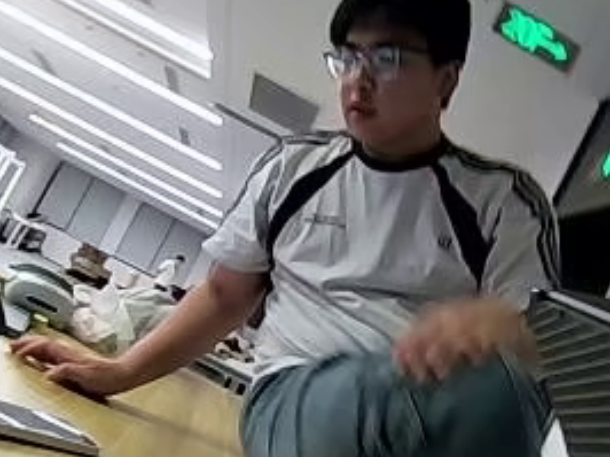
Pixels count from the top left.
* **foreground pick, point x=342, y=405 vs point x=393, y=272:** point x=342, y=405
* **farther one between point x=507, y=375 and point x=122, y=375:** point x=122, y=375
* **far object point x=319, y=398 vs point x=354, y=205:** point x=354, y=205
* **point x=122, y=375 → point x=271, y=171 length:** 16.7 in
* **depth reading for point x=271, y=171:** 47.5 in
